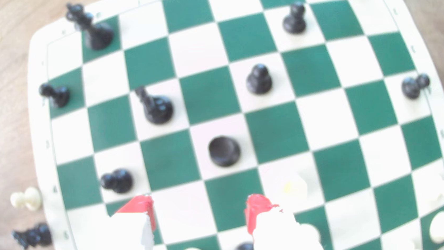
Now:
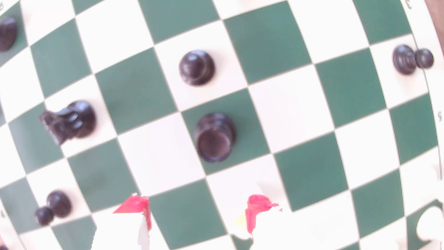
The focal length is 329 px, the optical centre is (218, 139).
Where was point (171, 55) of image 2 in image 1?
[241, 72]
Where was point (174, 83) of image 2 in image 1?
[241, 92]
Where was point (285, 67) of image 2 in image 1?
[322, 88]
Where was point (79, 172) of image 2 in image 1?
[148, 154]
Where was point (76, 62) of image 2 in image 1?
[163, 67]
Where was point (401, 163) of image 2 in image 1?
[412, 169]
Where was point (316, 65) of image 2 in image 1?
[345, 89]
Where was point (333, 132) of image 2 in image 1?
[357, 139]
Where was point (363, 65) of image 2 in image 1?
[379, 91]
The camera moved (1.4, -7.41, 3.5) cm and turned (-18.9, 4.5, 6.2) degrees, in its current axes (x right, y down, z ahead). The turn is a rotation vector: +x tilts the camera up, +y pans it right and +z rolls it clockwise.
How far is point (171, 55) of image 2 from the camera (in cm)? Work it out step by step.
Match in image 1: (241, 72)
Lens distortion: small
Corrected for the turn = (241, 72) rotated by (18.9, -4.5, -6.2) degrees = (201, -55)
Disparity in y = -55 - 55 = -110 px
Pixels from centre = -55 - 139 = -194 px
Depth = (focal length × move down - pixels from centre × move ahead) / disparity = (329 × (-7.41) - (-194) × 3.5) / (-110) = (-2437.89 - (-679)) / (-110) = -1758.89 / (-110) = 16.0 cm
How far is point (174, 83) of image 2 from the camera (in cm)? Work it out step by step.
Match in image 1: (241, 92)
Lens distortion: small
Corrected for the turn = (241, 92) rotated by (18.9, -4.5, -6.2) degrees = (204, -30)
Disparity in y = -30 - 83 = -113 px
Pixels from centre = -30 - 139 = -169 px
Depth = (focal length × move down - pixels from centre × move ahead) / disparity = (329 × (-7.41) - (-169) × 3.5) / (-113) = (-2437.89 - (-591.5)) / (-113) = -1846.39 / (-113) = 16.3 cm
